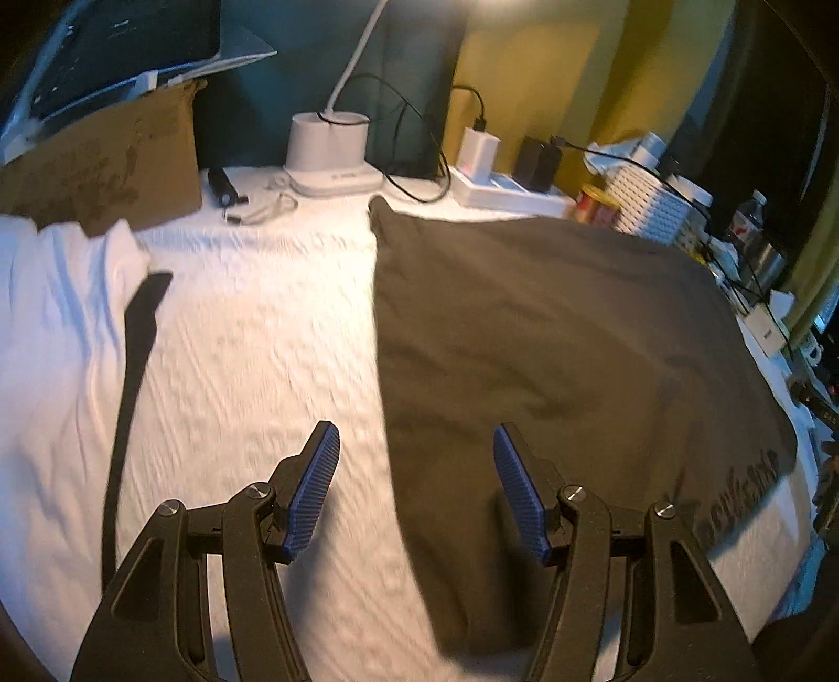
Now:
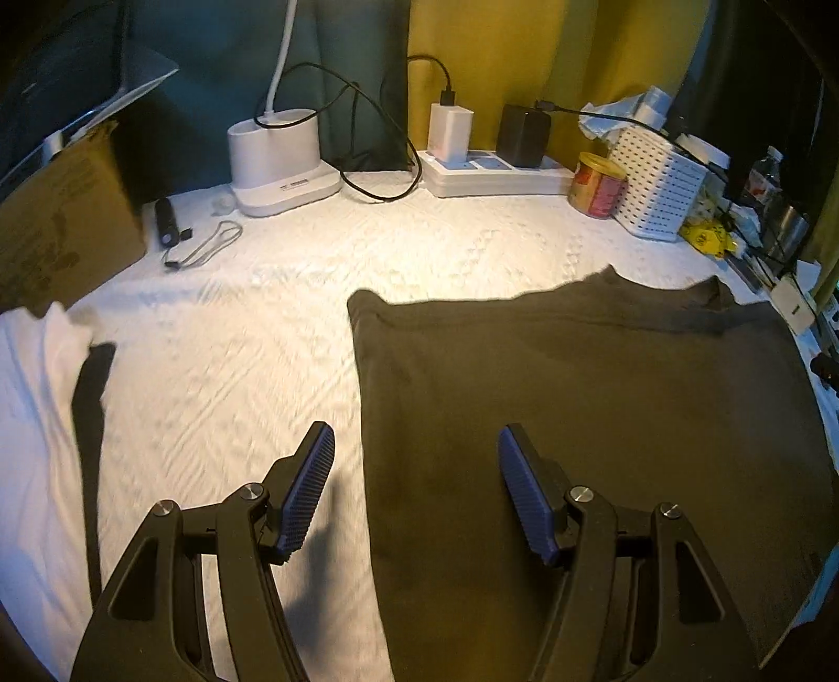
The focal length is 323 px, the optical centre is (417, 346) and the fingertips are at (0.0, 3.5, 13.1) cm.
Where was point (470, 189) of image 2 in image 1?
[490, 204]
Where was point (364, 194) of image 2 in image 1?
[403, 193]
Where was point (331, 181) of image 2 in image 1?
[375, 178]
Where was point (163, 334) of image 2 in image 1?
[220, 274]
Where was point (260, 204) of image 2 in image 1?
[314, 186]
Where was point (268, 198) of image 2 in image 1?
[320, 182]
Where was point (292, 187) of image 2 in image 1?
[341, 177]
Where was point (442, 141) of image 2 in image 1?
[471, 160]
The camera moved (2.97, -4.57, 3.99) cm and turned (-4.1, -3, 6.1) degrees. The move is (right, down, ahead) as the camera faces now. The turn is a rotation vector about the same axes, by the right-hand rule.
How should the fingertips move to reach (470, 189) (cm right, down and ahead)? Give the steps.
In image 1: (490, 204)
Lens distortion: too large to triangulate
Estimated depth ≈ 27.7 cm
Right of the camera ≈ 5.1 cm
Down from the camera ≈ -14.9 cm
From the fingertips = (right, down, depth) - fingertips = (5.1, -14.9, 27.7) - (0.0, 3.5, 13.1) = (5.1, -18.4, 14.6) cm
Would the fingertips close on that exact spot? no
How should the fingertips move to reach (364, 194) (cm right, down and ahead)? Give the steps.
In image 1: (403, 193)
Lens distortion: small
Corrected for the turn = (403, 193) rotated by (4.1, 3, -6.1) degrees = (402, 166)
Shift in x = 402 - 364 = 38 px
Pixels from centre = 402 - 417 = -15 px
Depth = (focal length × move right - pixels from centre × move ahead) / shift = (323 × 2.97 - (-15) × 3.99) / 38 = (959.31 - (-59.85)) / 38 = 1019.16 / 38 = 26.8 cm
Right of the camera ≈ -4.8 cm
Down from the camera ≈ -13.9 cm
From the fingertips = (right, down, depth) - fingertips = (-4.8, -13.9, 26.8) - (0.0, 3.5, 13.1) = (-4.8, -17.4, 13.7) cm
Would the fingertips close on that exact spot? no
